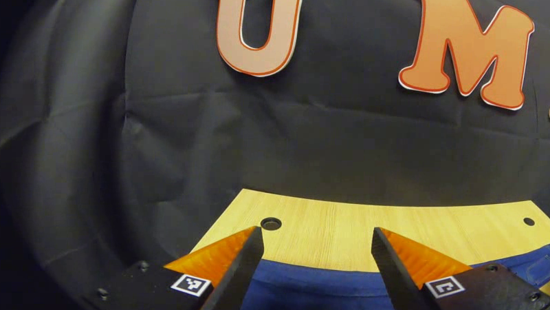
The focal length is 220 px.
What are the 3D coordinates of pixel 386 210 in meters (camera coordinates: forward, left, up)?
(0.531, -0.298, -0.181)

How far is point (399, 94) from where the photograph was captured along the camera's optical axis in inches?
14.25

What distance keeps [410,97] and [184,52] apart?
494mm

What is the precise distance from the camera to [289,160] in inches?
20.84

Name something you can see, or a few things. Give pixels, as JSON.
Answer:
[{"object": "jeans", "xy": [320, 302]}]

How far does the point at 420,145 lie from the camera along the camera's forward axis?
416 millimetres

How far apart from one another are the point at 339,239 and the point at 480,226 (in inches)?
16.96

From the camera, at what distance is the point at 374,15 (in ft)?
0.949

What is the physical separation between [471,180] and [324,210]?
429mm

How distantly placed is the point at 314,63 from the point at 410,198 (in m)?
0.472

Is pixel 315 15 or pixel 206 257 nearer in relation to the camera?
pixel 206 257

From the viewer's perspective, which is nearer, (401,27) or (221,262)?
(221,262)

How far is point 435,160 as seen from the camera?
426 millimetres

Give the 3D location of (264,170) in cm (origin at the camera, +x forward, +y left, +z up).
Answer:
(56.7, 2.8, -4.5)

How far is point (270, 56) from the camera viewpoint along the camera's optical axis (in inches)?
14.52

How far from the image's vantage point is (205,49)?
0.402 metres

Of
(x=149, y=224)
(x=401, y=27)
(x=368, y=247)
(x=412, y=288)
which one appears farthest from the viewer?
(x=149, y=224)

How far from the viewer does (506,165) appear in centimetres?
34.7
